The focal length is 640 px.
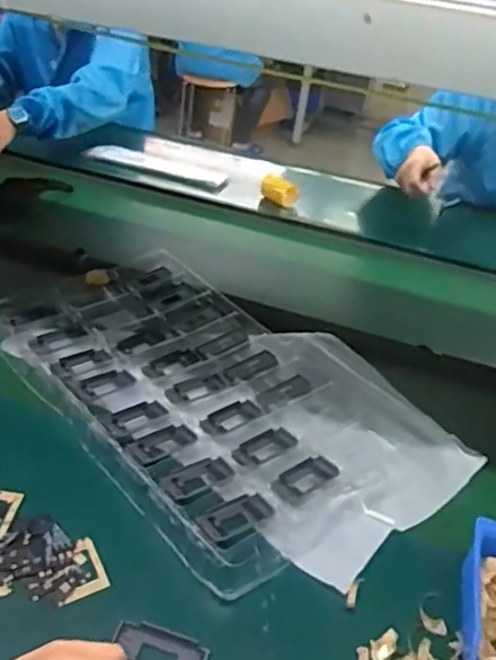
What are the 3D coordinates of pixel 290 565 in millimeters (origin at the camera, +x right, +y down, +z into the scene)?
(38, 216, 586)

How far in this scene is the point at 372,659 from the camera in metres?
0.528

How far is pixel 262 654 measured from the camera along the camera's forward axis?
0.526 m

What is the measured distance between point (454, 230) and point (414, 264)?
30.0 centimetres

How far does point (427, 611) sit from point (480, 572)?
58 millimetres

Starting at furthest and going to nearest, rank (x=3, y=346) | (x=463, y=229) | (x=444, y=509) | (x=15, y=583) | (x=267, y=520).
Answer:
(x=463, y=229)
(x=3, y=346)
(x=444, y=509)
(x=267, y=520)
(x=15, y=583)

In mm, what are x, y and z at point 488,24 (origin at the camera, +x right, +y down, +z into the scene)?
(153, -195, 412)

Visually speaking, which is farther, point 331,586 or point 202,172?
point 202,172

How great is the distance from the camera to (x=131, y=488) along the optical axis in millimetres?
638

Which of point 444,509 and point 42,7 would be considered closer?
point 42,7

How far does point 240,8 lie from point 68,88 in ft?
3.555

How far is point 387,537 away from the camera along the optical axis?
24.63 inches

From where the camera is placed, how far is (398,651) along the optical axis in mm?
535

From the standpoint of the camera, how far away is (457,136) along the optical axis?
136.2 cm

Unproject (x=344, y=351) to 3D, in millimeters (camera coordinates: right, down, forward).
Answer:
(131, 30, 879)

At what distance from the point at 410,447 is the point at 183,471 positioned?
26.9cm

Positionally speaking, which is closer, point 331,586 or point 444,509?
point 331,586

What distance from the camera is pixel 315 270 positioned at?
112.5 cm

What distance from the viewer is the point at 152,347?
0.828 metres

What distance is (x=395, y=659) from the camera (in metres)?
0.529

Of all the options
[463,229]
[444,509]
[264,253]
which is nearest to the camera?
[444,509]

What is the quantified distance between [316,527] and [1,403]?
376 mm

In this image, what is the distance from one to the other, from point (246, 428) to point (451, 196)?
3.151ft
